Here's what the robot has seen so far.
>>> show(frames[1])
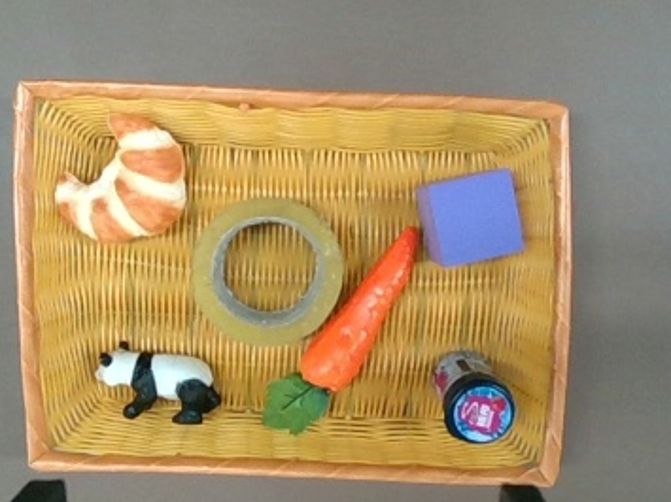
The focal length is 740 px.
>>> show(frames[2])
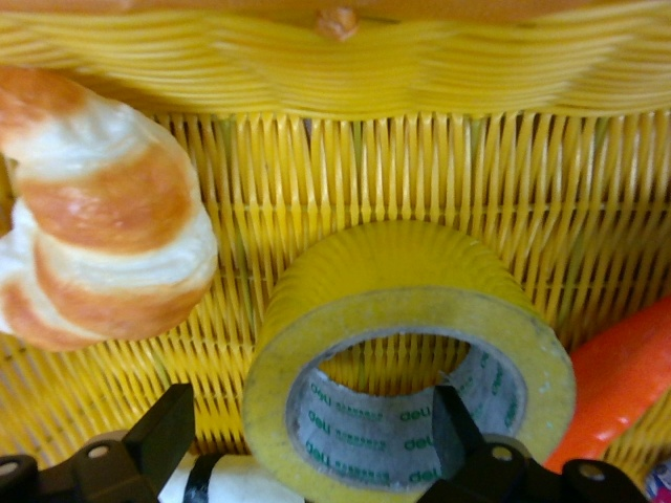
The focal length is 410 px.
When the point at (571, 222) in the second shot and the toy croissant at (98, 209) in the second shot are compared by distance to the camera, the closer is the toy croissant at (98, 209) in the second shot.
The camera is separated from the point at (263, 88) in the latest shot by 11.6 centimetres.
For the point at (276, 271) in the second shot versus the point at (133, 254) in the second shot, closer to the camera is the point at (133, 254) in the second shot.
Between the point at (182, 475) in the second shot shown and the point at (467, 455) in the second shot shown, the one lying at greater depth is the point at (182, 475) in the second shot shown.
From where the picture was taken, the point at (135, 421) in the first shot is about 57.1 centimetres away.
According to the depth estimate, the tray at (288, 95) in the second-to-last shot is 51.6 centimetres from the camera.
